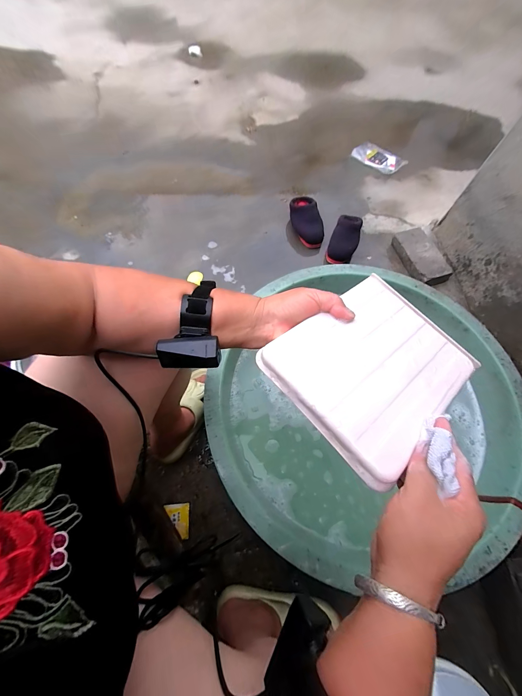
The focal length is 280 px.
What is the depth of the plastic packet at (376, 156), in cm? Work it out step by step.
Opposite edges: (354, 148), (399, 170)
Actual size ≈ 24.6 cm
Apparent size = sqrt((399 - 354)^2 + (170 - 148)^2) = 50 px
Distance = focal length * actual size / apparent size = 280 * 24.6 / 50 = 137.8 cm
